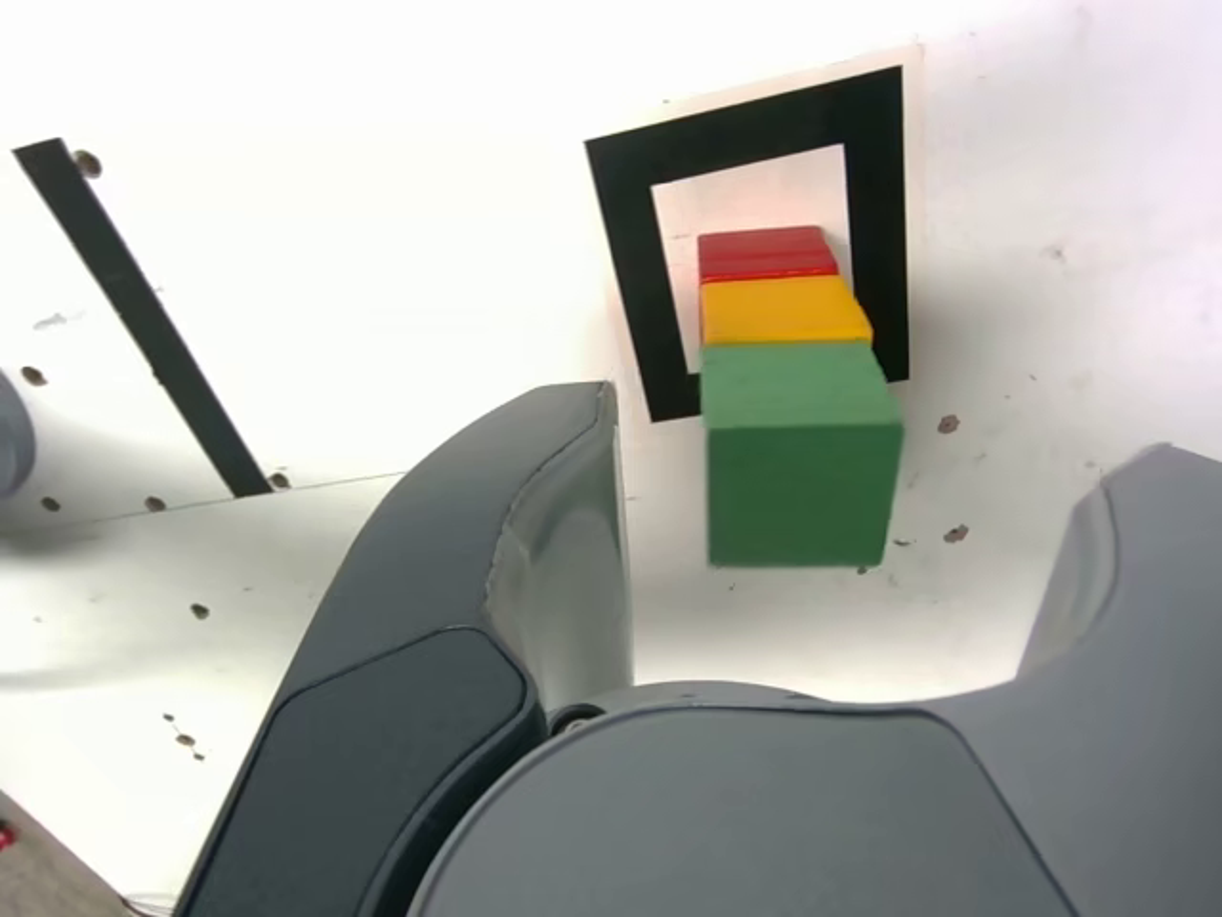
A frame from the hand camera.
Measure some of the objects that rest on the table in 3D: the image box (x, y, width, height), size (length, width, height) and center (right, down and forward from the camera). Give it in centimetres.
- red cube: [697, 225, 141, 58], [4.0, 0.4, 4.0], [4.7, -6.5, 23.2] cm

